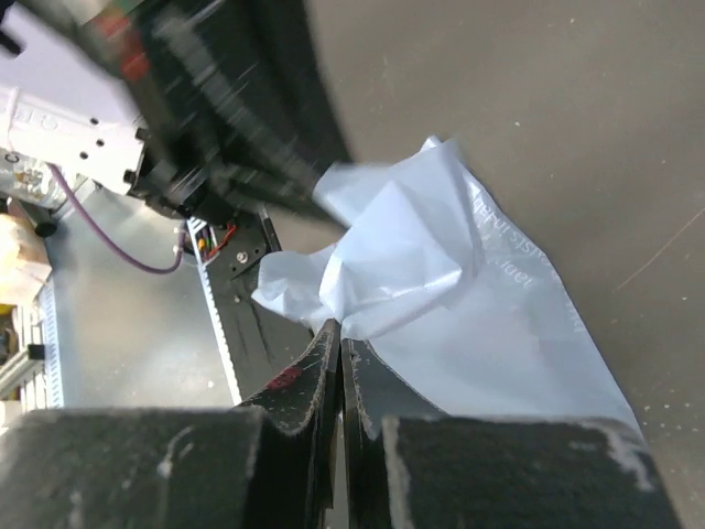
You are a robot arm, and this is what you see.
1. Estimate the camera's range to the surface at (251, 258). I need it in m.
about 0.530 m
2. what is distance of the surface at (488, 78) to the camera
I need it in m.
about 0.427 m
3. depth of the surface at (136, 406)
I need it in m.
about 0.586 m
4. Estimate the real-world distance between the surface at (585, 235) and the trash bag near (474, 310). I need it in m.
about 0.109 m
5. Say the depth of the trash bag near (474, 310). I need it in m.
about 0.378 m
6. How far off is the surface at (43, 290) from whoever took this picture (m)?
about 0.790 m
